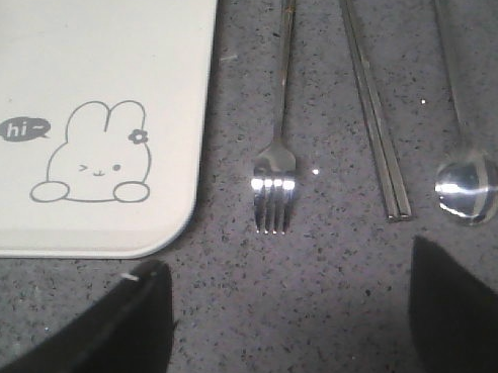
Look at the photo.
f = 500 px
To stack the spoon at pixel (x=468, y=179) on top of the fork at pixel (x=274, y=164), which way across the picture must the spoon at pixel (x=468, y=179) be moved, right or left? Left.
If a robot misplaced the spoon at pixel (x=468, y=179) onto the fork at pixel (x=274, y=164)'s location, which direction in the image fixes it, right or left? Right.
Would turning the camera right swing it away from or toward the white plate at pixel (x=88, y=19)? Away from.
